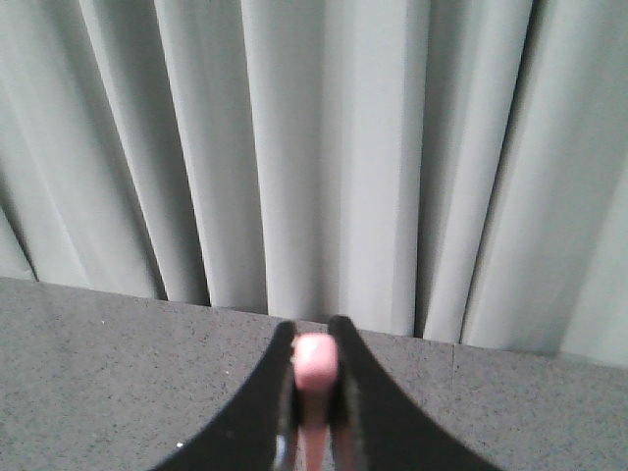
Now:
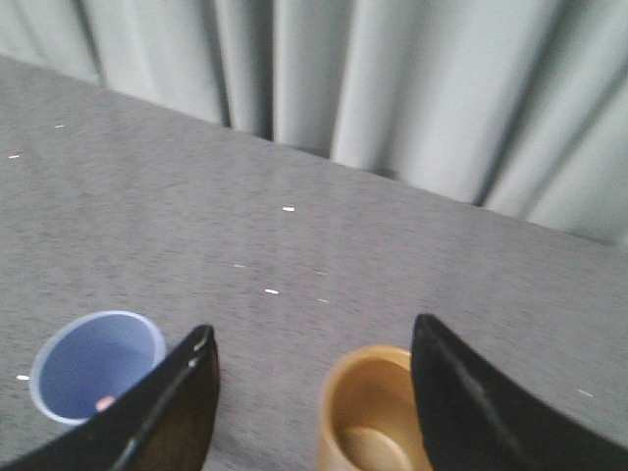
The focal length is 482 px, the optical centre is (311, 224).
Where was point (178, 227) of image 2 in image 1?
[109, 413]
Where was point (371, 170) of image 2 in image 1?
[308, 318]
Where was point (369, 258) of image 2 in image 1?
hidden
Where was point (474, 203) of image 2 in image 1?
[409, 335]
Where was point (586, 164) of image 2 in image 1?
[496, 280]
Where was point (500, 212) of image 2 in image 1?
[436, 340]
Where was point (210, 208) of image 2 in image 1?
[144, 386]
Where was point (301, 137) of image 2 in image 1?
[237, 299]
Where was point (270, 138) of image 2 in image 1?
[206, 304]
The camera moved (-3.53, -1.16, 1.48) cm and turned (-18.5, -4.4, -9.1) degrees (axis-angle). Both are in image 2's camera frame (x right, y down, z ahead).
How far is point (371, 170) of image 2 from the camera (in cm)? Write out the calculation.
Match in image 1: (308, 318)
Lens distortion: small
With the camera's turn undone = (308, 318) rotated by (18.5, 4.4, 9.1) degrees = (343, 163)
Shift in x = 343 - 371 = -28 px
Pixels from centre = 343 - 311 = 32 px
Depth = (focal length * move right - pixels from centre * move ahead) / shift = (482 * (-3.53) - 32 * 1.48) / (-28) = (-1701.46 - 47.36) / (-28) = -1748.82 / (-28) = 62.5 cm
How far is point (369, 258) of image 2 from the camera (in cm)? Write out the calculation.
Match in image 1: hidden, so can't triangulate
Depth by eye: about 51.4 cm
